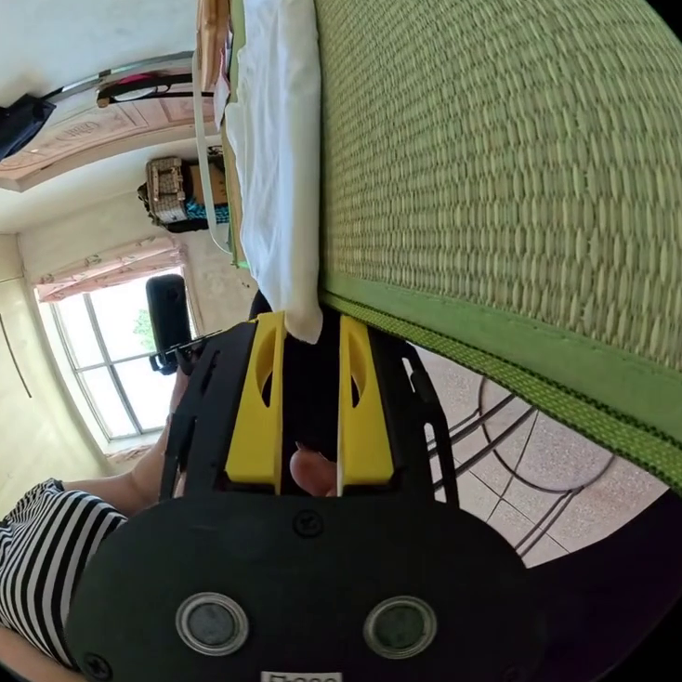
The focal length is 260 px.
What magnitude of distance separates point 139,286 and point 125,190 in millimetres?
1137

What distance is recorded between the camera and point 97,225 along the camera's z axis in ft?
6.186

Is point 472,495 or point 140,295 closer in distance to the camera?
point 472,495

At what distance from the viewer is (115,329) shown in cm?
250.3

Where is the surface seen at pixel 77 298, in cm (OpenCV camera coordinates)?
(-324.4, -47.1, 213.4)

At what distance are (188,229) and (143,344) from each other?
1641mm

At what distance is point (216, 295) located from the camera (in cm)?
277.2

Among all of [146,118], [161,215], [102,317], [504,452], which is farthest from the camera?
[102,317]

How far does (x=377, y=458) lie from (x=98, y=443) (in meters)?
4.658

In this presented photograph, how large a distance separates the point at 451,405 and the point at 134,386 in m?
3.804

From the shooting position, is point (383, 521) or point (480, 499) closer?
point (383, 521)

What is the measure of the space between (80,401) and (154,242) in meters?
2.572

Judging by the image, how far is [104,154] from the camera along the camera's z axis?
109.8cm

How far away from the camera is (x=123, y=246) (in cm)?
210.6

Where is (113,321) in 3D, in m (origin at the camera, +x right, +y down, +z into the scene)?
(-2.824, -0.195, 2.459)

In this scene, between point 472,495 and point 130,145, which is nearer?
point 472,495

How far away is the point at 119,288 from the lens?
92.21 inches

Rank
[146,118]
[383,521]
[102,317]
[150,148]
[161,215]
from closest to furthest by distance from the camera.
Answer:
[383,521] → [146,118] → [150,148] → [161,215] → [102,317]

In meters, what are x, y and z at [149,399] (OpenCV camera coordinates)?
(-2.685, 0.875, 3.008)

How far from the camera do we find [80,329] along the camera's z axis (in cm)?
227.0

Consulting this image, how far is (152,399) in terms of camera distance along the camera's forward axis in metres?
3.034

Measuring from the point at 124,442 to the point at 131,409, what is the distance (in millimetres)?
593

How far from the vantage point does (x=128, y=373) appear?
9.094 feet
